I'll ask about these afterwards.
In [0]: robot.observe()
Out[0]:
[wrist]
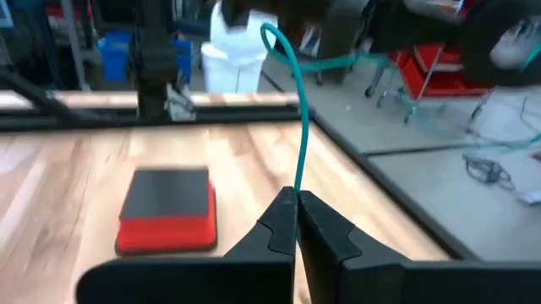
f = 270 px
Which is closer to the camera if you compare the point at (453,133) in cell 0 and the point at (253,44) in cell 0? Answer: point at (253,44) in cell 0
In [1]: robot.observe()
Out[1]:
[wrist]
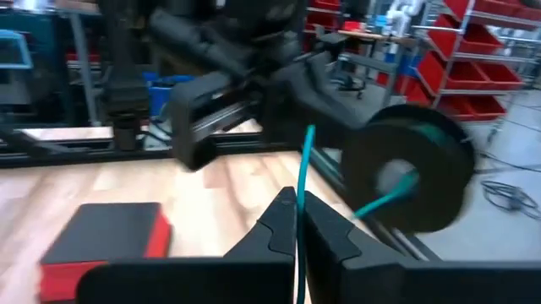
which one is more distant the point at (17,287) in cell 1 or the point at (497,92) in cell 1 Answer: point at (497,92) in cell 1
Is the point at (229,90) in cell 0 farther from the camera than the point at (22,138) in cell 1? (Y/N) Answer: Y
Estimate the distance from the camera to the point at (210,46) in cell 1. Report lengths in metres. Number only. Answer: 0.20
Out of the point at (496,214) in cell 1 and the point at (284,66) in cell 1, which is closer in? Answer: point at (284,66) in cell 1
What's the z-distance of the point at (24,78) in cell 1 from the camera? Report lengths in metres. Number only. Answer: 1.91
